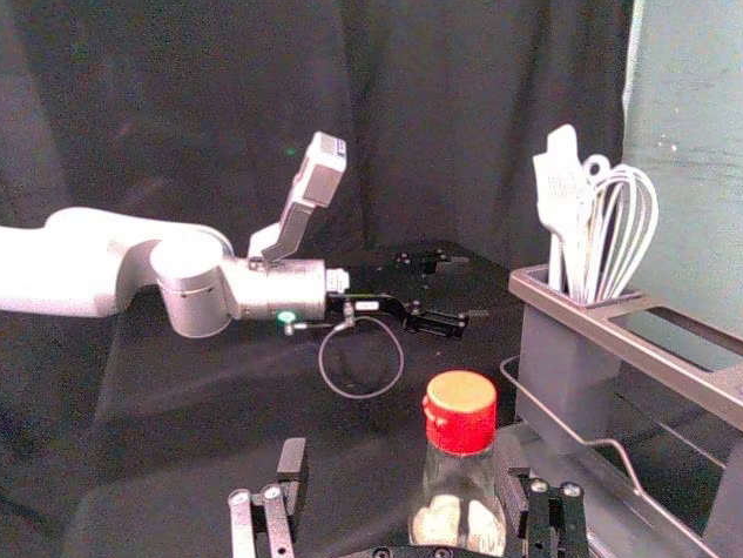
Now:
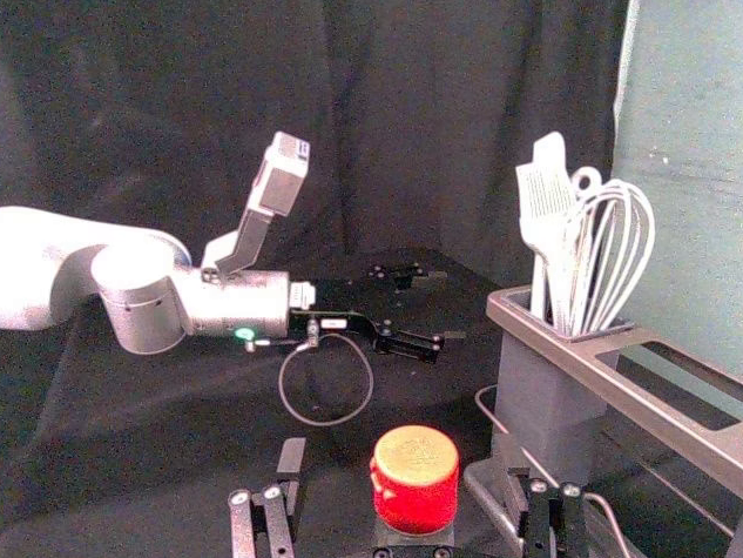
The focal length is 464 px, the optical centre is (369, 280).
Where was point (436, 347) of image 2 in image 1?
[461, 324]
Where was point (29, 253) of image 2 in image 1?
[95, 247]
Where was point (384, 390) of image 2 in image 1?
[413, 366]
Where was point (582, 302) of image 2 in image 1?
[595, 274]
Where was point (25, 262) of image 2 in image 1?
[92, 256]
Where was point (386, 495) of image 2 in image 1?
[439, 422]
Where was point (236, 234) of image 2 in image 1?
[279, 225]
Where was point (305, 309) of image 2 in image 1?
[341, 293]
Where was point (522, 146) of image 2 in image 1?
[535, 139]
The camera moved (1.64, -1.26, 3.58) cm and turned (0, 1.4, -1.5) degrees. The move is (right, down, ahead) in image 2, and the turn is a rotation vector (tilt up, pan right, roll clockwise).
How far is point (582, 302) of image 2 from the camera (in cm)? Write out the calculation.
Same point in image 1: (595, 274)
Lens distortion: small
Corrected for the turn = (595, 274) rotated by (0, -1.4, 1.5) degrees = (581, 280)
Disparity in y = 280 − 302 = -22 px
Pixels from centre = 280 − 280 = 0 px
Depth = (focal length × move down − pixels from centre × move ahead) / disparity = (464 × (-1.26) − 0 × 3.58) / (-22) = (-584.64 − 0) / (-22) = -584.64 / (-22) = 26.6 cm
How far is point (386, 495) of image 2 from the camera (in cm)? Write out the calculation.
Same point in image 1: (439, 422)
Lens distortion: small
Corrected for the turn = (439, 422) rotated by (0, -1.4, 1.5) degrees = (424, 423)
Disparity in y = 423 − 495 = -72 px
Pixels from centre = 423 − 280 = 143 px
Depth = (focal length × move down − pixels from centre × move ahead) / disparity = (464 × (-1.26) − 143 × 3.58) / (-72) = (-584.64 − 511.94) / (-72) = -1096.58 / (-72) = 15.2 cm
